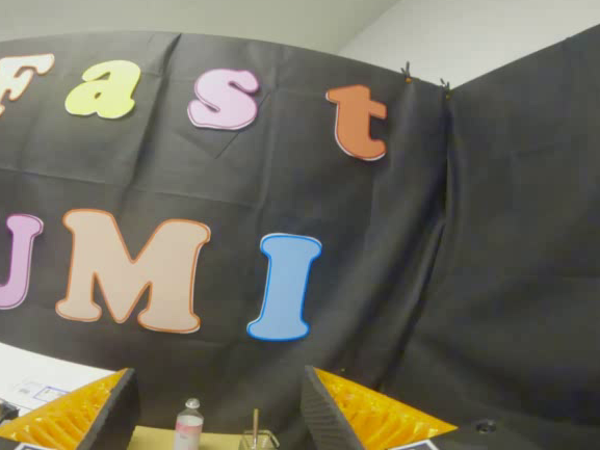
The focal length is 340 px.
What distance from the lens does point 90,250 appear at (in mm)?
698

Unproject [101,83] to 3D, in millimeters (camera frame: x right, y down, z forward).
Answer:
(-562, -494, 781)

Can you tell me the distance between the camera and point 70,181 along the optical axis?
2.323 ft

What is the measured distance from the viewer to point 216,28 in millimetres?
2010

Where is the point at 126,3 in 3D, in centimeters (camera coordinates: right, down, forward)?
(-103.0, -172.6, 153.3)

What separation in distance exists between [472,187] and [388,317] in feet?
1.52

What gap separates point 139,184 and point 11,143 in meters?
0.45

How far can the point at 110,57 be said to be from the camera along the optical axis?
80.9 centimetres

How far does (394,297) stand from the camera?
0.89 metres

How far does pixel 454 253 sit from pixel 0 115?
4.613ft

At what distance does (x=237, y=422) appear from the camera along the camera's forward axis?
74.8cm

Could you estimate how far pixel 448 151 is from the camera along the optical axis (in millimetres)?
945

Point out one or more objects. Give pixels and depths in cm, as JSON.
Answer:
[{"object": "small bottle", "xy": [186, 429], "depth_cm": 57.8}]

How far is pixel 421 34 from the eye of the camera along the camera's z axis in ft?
4.49

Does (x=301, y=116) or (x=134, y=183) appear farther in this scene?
(x=301, y=116)

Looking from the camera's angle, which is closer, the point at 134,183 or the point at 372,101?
the point at 134,183

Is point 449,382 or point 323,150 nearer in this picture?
point 449,382

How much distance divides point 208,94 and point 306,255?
58.3cm
